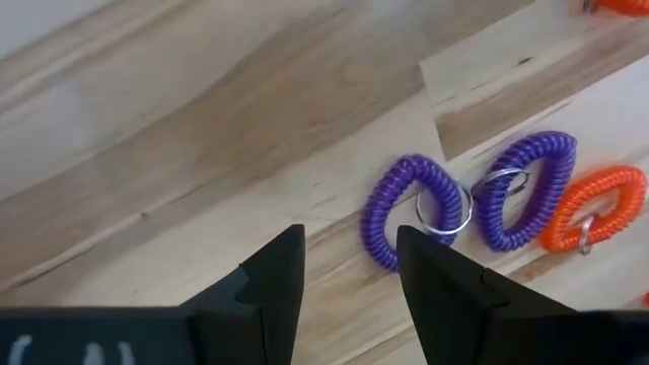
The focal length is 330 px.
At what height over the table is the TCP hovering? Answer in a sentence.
The drop is 3 cm.
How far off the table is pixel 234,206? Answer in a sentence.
Its height is 0 cm.
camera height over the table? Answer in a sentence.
The camera is at 11 cm.
